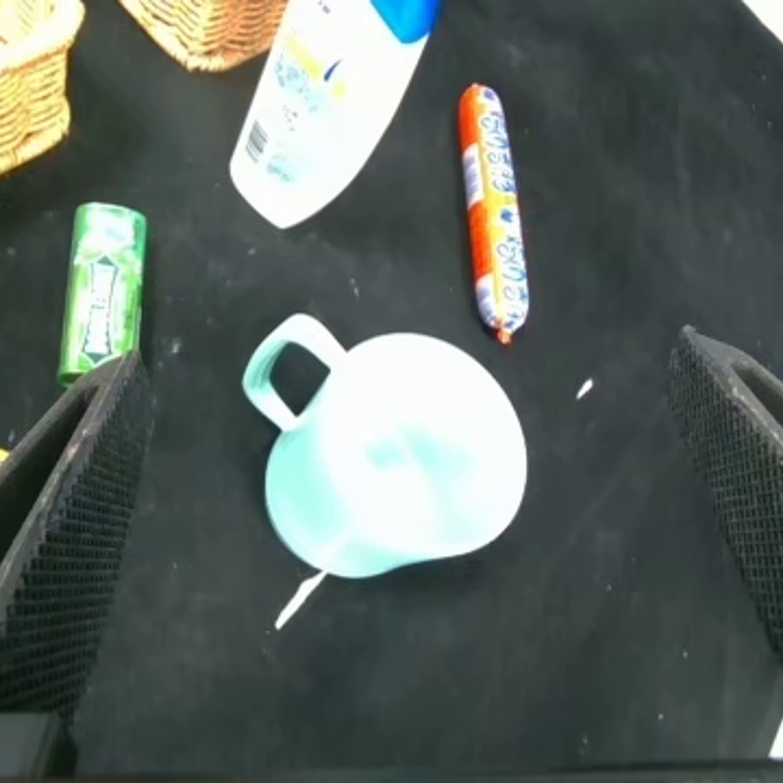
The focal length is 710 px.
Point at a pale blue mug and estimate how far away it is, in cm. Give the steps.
Pixel: (388, 470)
Edge pixels: (369, 341), (413, 563)
Size in the image = sqrt((413 - 369)^2 + (563 - 341)^2) = 226 px
Physical size: about 7.6 cm
Distance = focal length * physical size / size in the image = 710 * 7.6 / 226 = 23.9 cm
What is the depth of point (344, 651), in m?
0.290
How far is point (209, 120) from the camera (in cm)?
36.8
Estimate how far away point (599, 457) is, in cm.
38.3
